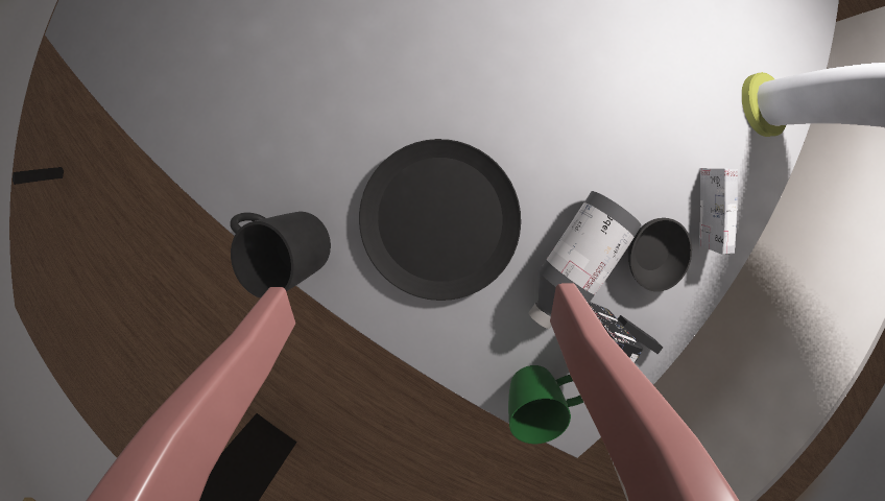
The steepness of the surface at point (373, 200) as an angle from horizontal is 29°.
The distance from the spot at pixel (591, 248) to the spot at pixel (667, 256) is 0.144 m.
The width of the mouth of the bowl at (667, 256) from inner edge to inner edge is 0.082 m.
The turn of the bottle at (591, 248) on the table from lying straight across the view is 58°.
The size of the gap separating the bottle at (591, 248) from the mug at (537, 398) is 0.065 m.
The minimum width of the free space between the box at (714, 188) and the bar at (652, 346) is 0.133 m.
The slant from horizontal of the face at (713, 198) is 90°.
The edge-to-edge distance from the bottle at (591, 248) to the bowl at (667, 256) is 0.009 m.
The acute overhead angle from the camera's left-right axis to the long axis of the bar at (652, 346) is 31°.
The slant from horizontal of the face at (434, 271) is 0°.
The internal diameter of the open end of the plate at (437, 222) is 0.177 m.
